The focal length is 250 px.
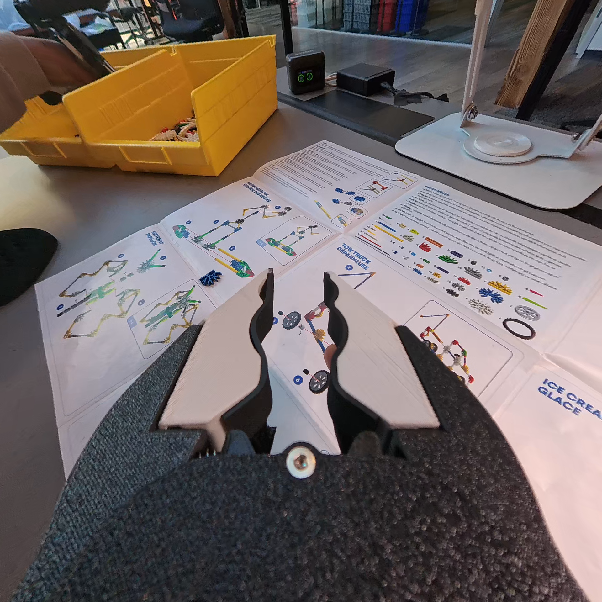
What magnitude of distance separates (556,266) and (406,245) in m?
0.122

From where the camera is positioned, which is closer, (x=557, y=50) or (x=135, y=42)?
(x=557, y=50)

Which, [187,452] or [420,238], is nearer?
[187,452]

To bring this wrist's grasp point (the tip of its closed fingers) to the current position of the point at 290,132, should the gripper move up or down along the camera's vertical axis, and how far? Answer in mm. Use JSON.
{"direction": "up", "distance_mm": 278}

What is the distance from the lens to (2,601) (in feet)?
0.438

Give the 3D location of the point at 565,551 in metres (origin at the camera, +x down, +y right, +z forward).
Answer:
(0.120, 0.127, 0.121)

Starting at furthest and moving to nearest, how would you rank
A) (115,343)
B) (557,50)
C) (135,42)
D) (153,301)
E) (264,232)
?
(135,42) → (557,50) → (264,232) → (153,301) → (115,343)

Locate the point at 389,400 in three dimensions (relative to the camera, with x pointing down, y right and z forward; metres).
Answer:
(0.027, 0.024, 0.069)

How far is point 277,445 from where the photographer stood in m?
0.162

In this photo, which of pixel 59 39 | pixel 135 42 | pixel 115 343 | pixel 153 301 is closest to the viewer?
pixel 115 343

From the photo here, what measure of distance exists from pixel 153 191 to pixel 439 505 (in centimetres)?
45.3

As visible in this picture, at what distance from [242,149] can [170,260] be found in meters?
0.258

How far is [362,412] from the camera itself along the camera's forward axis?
0.066m

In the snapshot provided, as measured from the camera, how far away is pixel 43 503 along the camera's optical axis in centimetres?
15.7

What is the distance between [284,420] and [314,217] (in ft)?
0.718

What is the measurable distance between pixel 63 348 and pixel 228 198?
0.239 metres

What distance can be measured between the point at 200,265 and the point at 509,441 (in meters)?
0.286

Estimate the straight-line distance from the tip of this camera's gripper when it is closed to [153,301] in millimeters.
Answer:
172

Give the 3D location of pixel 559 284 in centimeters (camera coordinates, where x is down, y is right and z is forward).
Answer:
(-1.3, 21.1, 20.6)

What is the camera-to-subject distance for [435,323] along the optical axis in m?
0.199

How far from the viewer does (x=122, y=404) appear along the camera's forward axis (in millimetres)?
67

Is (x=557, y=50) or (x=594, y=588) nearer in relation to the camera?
(x=594, y=588)

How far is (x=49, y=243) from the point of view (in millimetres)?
309

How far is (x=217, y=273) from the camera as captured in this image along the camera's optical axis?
0.844ft

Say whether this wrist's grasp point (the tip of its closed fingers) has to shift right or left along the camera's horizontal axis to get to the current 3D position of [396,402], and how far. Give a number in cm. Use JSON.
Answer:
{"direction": "right", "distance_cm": 2.6}

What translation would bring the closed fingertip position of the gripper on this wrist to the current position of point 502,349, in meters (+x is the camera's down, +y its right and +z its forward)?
(0.049, 0.144, 0.028)

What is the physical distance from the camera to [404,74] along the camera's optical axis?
2.558m
